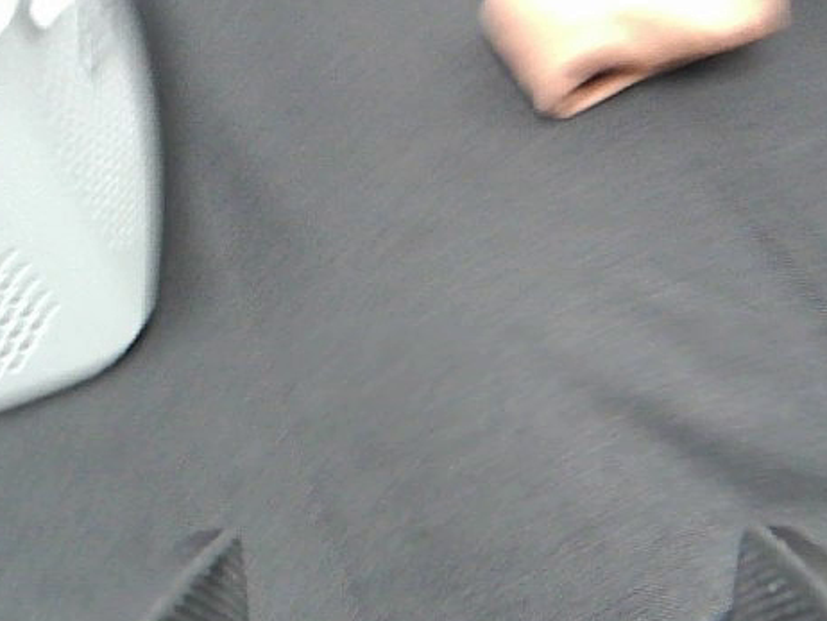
Question: Say whether the arm needs to shift left or right to align with the basket seen at x=25, y=203.
Answer: left

Question: What's the along-axis gap between the gripper tips and the basket seen at x=25, y=203, in centimeters? Number only.
Answer: 26.4

